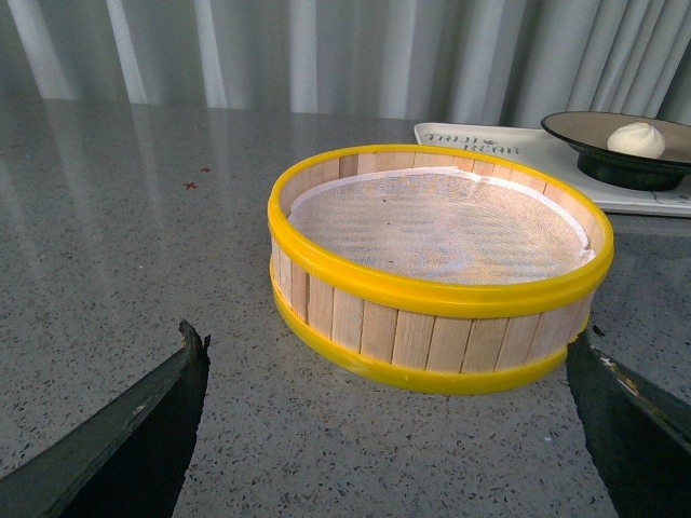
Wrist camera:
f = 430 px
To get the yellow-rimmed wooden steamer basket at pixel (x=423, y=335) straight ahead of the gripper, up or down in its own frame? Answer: Down.
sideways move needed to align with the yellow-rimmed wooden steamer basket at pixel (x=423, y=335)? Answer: 1.2 inches to the right.
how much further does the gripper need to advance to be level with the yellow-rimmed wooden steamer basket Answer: 3.4 inches.
